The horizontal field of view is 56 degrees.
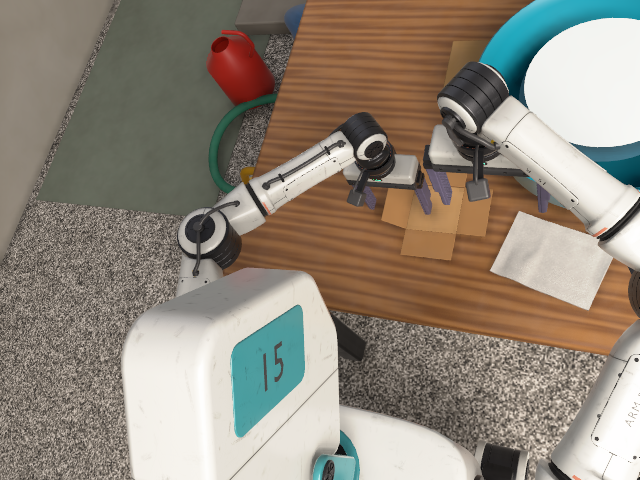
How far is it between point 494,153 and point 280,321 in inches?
14.87

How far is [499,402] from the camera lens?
1.757 m

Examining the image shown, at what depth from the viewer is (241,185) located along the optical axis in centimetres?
96.4

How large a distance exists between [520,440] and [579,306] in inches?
32.05

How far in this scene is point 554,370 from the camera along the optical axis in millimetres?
1738

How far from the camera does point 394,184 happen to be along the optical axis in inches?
42.30

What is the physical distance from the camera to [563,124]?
40.08 inches

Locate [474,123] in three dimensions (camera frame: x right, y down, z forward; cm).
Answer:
(16.7, -12.6, 65.5)

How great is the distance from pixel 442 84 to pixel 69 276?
184.2 cm

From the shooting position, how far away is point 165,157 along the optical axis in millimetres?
2572

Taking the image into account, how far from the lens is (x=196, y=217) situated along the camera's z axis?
939mm

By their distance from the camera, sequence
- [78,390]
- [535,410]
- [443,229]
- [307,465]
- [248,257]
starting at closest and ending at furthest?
1. [307,465]
2. [443,229]
3. [248,257]
4. [535,410]
5. [78,390]

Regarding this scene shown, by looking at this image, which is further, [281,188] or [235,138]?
[235,138]

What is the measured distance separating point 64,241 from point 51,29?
1.007 m

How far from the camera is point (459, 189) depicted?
1.194 meters

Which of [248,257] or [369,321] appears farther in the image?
[369,321]

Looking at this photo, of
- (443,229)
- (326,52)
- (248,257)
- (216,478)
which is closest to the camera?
(216,478)

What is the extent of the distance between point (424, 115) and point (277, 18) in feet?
4.864

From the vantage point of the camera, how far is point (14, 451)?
7.458 ft

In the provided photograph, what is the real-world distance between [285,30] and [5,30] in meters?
1.195

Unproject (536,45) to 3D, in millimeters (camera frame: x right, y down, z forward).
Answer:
(425, -382, 1186)

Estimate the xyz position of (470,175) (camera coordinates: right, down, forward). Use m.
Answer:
(0.299, -0.128, 1.201)
